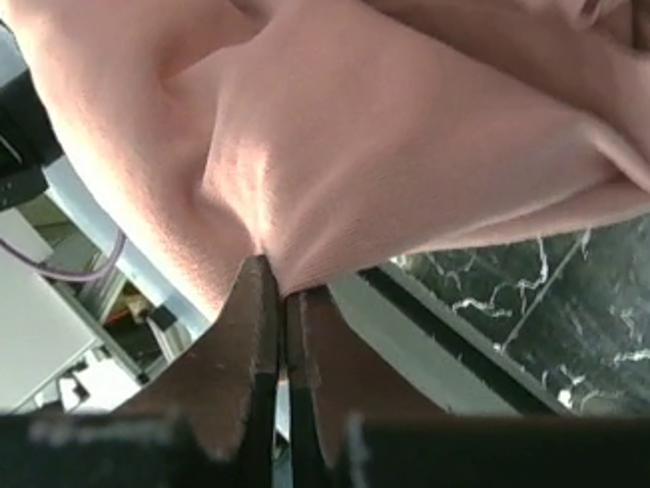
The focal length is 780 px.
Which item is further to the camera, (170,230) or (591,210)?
(591,210)

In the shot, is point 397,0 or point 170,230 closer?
point 170,230

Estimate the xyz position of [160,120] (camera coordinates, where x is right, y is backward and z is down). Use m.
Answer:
(-0.038, -0.180, -0.029)

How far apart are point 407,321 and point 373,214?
284 millimetres

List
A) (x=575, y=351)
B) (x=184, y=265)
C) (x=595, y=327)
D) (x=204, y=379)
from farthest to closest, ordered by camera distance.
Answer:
1. (x=575, y=351)
2. (x=595, y=327)
3. (x=184, y=265)
4. (x=204, y=379)

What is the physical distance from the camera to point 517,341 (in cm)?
35.3

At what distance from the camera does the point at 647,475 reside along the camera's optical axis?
0.03 meters

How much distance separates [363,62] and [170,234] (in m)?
0.06

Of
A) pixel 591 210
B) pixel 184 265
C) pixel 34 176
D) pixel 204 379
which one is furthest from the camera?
pixel 34 176

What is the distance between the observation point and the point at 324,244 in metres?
0.14

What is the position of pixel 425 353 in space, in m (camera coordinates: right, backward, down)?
(0.055, -0.440, 0.060)

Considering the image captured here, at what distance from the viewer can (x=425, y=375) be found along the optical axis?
46.3cm

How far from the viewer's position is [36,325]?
2.48 meters

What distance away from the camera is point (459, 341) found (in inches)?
15.69

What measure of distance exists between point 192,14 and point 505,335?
0.22 meters

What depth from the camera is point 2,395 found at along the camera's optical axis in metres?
2.40

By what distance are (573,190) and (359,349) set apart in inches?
4.27

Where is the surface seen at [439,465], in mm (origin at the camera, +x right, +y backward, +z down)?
(5, -34, 9)

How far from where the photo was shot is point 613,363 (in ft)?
1.01

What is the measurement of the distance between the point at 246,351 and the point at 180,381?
0.01m

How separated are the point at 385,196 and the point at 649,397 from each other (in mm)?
202

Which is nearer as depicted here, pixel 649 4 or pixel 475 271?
pixel 649 4

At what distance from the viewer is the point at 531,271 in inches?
11.96
